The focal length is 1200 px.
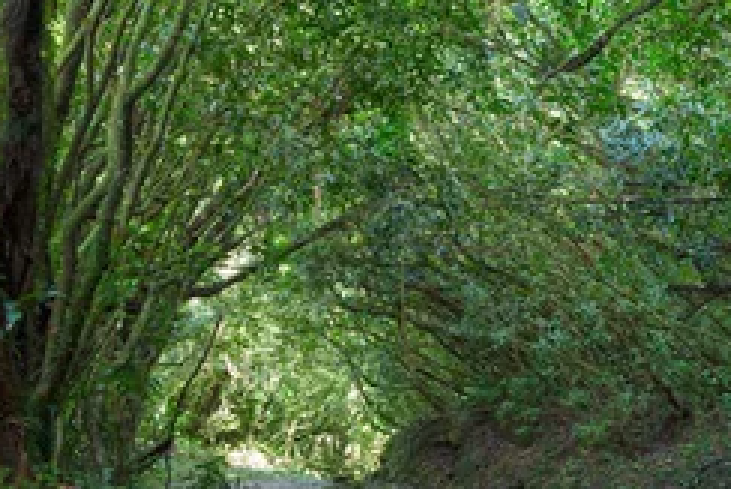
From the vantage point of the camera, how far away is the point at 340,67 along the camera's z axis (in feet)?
21.0

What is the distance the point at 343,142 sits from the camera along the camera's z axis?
6943mm

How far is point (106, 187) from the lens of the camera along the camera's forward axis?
5.35 m

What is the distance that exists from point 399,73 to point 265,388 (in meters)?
11.2

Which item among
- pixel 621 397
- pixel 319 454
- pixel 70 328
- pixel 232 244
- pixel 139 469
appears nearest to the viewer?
pixel 70 328

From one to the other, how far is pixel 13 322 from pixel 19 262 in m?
0.40

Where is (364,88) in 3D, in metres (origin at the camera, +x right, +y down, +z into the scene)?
(0.00, -0.81, 6.34)

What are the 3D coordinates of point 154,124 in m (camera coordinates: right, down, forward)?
(-0.99, -0.57, 5.99)

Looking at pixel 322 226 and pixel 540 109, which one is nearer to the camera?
pixel 540 109

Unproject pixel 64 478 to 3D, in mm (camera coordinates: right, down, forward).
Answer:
(-1129, 892, 4790)

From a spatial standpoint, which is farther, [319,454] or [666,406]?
[319,454]

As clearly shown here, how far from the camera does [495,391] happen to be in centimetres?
1161

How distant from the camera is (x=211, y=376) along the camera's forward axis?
16196 millimetres

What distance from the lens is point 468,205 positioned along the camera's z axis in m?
7.92

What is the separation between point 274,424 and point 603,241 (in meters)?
10.4

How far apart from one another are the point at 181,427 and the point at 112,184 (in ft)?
35.6

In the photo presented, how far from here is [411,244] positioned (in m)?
8.41

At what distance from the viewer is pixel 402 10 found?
5780 millimetres

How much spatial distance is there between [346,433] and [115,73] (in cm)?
1218

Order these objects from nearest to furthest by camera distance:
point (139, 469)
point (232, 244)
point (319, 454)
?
point (139, 469) < point (232, 244) < point (319, 454)

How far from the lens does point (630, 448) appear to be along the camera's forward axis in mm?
10121

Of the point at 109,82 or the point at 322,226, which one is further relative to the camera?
the point at 322,226

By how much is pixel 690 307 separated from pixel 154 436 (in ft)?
17.4
